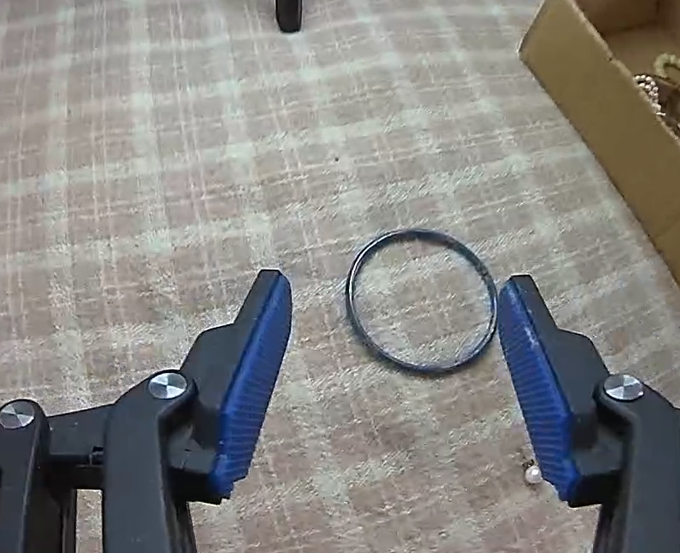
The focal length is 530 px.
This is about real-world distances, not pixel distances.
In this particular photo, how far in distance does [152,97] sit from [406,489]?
0.224 metres

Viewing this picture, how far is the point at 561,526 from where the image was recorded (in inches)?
8.14

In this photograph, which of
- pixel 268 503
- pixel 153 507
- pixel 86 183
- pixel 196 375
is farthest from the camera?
pixel 86 183

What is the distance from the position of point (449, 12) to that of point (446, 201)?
144 mm

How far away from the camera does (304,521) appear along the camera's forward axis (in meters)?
0.197

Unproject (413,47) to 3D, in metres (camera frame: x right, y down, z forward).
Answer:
(0.043, -0.135, 0.290)

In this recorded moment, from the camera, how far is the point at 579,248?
255 millimetres

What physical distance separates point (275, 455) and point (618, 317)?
178mm

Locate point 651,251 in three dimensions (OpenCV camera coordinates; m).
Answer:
(0.174, -0.006, 0.261)

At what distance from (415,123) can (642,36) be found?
0.221m

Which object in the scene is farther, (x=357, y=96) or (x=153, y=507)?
(x=357, y=96)

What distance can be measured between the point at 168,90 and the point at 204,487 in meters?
0.235

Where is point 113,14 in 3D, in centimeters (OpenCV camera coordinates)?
(-14.2, -14.9, 26.9)

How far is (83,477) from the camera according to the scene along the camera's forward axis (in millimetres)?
75

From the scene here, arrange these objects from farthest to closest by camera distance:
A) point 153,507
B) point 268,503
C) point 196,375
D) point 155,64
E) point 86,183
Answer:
1. point 155,64
2. point 86,183
3. point 268,503
4. point 196,375
5. point 153,507

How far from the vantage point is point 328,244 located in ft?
0.788

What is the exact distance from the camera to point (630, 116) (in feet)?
0.767

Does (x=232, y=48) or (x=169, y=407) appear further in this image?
(x=232, y=48)

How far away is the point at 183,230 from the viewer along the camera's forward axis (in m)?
0.232

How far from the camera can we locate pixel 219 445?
78mm

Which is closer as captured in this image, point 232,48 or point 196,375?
point 196,375

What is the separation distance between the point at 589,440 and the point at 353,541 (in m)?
0.154

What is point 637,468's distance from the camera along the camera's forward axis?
0.198 ft
